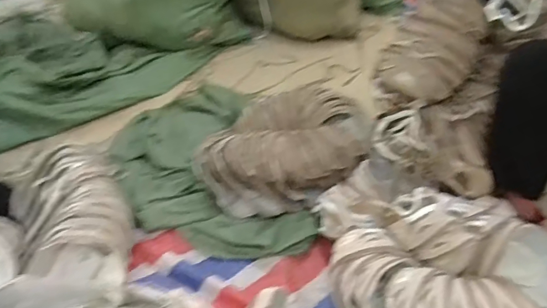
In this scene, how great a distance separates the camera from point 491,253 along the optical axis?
33.65 inches

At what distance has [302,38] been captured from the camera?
1.82 metres

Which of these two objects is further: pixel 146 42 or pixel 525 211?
pixel 146 42

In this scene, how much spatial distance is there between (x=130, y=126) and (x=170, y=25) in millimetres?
471

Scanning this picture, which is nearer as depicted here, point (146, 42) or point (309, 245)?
point (309, 245)

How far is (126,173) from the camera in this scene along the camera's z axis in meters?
1.22

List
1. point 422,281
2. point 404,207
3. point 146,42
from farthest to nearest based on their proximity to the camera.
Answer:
point 146,42 → point 404,207 → point 422,281

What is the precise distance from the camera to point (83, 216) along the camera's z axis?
93.7cm

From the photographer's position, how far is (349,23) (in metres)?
1.73

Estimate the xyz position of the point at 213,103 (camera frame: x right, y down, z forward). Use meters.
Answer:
(-0.182, -0.152, 1.356)

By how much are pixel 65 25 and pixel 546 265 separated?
6.226 feet

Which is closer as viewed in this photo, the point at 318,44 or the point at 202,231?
the point at 202,231

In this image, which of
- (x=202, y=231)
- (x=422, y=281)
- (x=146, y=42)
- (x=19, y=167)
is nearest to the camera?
(x=422, y=281)

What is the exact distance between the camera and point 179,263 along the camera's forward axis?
101.7cm

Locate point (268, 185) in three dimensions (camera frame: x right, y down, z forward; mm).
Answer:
(-12, 75, 1068)

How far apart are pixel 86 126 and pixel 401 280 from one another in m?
1.06

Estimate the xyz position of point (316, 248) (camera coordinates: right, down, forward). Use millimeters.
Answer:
(103, 223, 1048)

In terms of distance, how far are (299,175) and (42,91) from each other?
100.4 cm

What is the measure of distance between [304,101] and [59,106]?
84.3 centimetres

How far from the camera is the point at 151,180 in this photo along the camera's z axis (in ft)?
3.93

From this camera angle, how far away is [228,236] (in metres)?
1.04

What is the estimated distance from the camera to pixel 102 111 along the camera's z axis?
1433 millimetres

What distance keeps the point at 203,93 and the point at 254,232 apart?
534 mm
